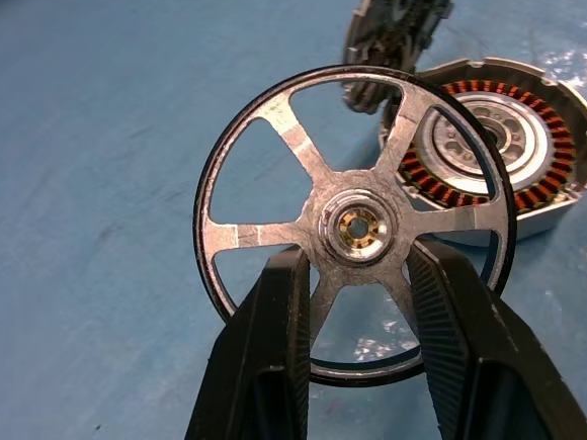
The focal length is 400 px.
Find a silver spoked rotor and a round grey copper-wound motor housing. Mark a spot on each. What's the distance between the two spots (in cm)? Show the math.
Silver spoked rotor: at (357, 225), depth ≈ 9.4 cm
Round grey copper-wound motor housing: at (539, 123), depth ≈ 17.5 cm
Offset across the image ≈ 9.7 cm
Depth offset = 17.5 - 9.4 = 8.1 cm
Straight-line distance = √(offset across the image² + depth offset²) = √(9.7² + 8.1²) = 12.6 cm
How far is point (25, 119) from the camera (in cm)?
24.9
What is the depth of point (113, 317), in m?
0.179
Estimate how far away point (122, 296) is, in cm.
18.3
